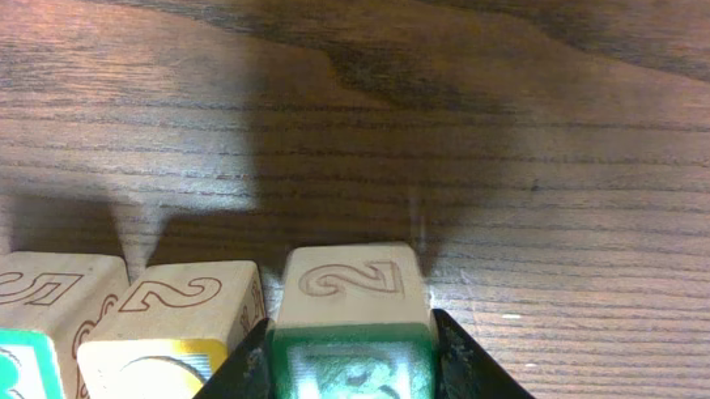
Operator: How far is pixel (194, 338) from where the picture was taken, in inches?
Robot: roughly 3.1 in
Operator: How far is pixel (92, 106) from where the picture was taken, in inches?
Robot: roughly 3.6 in
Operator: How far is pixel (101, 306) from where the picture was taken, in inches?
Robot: roughly 3.7 in
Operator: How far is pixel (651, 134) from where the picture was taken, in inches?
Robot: roughly 3.8 in
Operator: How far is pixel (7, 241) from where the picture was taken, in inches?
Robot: roughly 4.0 in
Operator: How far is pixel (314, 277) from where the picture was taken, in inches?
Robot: roughly 3.6 in
